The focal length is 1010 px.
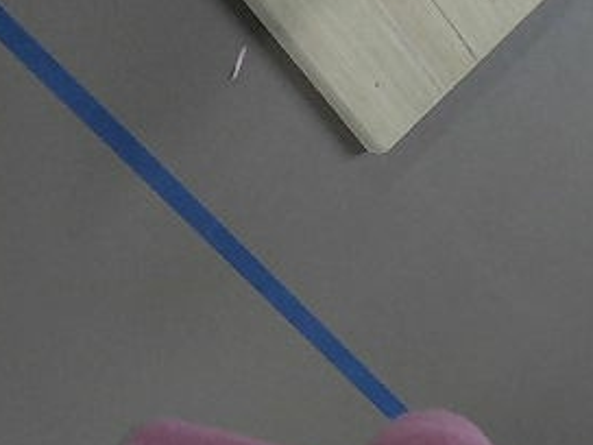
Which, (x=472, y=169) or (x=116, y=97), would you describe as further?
(x=472, y=169)

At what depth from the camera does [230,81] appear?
0.444 metres

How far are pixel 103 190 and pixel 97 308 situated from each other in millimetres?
50

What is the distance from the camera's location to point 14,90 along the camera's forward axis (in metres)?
0.417

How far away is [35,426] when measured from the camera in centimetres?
43.7

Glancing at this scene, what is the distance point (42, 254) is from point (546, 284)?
9.68 inches

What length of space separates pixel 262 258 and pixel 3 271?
0.358ft

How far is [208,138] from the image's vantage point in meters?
0.444

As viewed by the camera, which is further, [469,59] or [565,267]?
[565,267]

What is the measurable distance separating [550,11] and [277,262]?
7.11 inches

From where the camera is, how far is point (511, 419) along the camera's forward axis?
1.688 feet

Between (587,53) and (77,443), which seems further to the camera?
(587,53)

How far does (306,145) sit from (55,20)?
0.383ft

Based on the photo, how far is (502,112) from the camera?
48.8 cm

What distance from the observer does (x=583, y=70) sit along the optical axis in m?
0.499

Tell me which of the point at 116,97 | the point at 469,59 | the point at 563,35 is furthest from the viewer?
the point at 563,35

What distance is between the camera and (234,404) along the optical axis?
465 mm

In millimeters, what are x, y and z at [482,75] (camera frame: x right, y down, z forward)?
(89, -70, 482)

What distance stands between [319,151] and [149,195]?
0.079 m

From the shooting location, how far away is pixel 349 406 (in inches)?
19.05

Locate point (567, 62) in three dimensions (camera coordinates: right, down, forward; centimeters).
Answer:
(13.4, -7.9, 49.6)

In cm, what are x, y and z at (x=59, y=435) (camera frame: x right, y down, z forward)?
(-10.1, 9.1, 44.1)

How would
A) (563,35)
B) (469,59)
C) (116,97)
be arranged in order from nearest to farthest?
1. (116,97)
2. (469,59)
3. (563,35)
